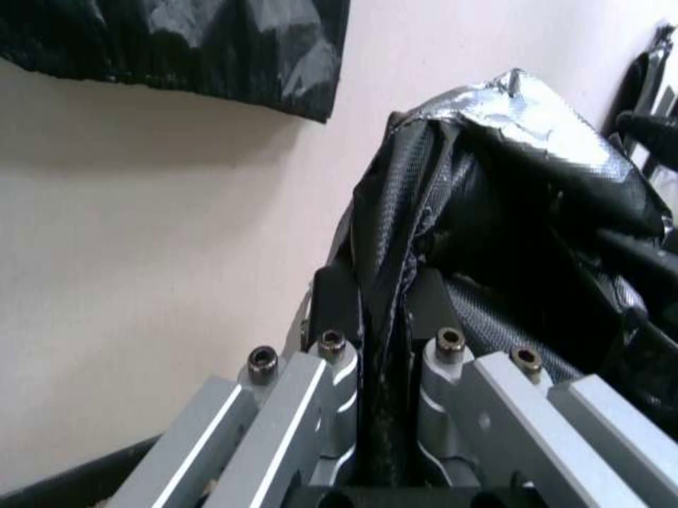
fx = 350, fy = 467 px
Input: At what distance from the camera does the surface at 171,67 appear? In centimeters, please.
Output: 23.0
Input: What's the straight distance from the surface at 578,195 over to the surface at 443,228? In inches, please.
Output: 2.3
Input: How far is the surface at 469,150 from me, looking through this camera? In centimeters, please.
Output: 13.4
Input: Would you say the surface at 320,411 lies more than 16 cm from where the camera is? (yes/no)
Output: No
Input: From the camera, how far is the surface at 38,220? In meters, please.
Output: 0.282
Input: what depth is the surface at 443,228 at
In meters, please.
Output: 0.136
